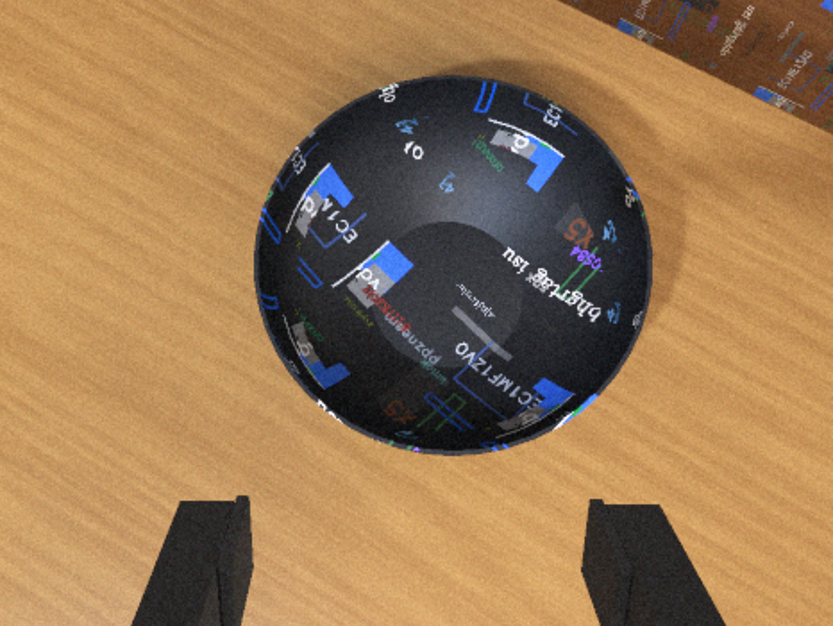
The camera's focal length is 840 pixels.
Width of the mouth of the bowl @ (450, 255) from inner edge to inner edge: 15.2 centimetres
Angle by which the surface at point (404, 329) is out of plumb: 90 degrees
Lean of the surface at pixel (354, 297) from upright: 59 degrees
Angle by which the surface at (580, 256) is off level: 43 degrees
